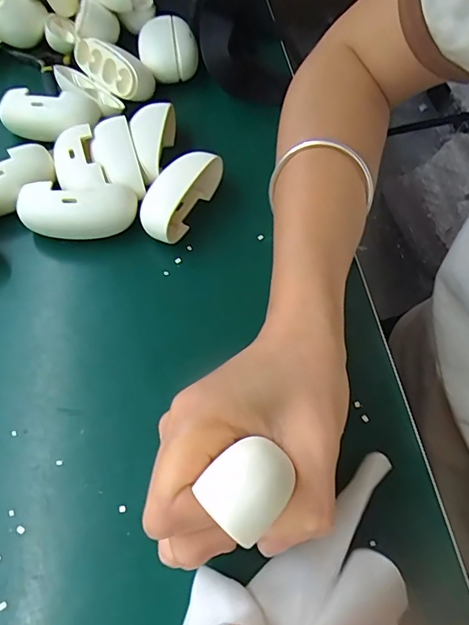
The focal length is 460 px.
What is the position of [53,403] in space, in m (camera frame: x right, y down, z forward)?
(-0.091, 0.046, 0.233)

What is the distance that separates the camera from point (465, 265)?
0.265 metres

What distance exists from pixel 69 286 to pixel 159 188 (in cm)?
7.9

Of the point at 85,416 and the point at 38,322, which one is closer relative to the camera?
the point at 85,416

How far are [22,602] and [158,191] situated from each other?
215 mm

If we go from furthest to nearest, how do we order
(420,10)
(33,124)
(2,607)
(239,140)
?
(239,140), (33,124), (420,10), (2,607)

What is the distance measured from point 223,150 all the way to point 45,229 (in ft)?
0.521

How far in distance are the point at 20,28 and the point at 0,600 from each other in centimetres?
41.3

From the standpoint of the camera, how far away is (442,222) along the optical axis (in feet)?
3.417

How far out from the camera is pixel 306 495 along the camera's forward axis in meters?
0.150

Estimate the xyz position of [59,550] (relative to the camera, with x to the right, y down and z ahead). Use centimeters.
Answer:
(-7.6, 10.3, 20.0)

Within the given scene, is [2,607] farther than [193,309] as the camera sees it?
No

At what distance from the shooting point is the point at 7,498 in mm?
210

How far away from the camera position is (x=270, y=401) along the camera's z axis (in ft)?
0.541

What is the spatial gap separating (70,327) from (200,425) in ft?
0.445

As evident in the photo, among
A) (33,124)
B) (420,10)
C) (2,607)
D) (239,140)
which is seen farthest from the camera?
(239,140)

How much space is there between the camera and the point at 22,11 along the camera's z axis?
379mm

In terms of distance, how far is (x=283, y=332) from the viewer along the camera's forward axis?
0.632ft

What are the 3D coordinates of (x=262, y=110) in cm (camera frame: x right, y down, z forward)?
(2.2, -15.9, 36.2)

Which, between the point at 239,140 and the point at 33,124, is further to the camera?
the point at 239,140

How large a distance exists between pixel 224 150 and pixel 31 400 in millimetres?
237

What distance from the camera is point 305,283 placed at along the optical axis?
0.683ft

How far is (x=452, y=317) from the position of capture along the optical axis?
312mm
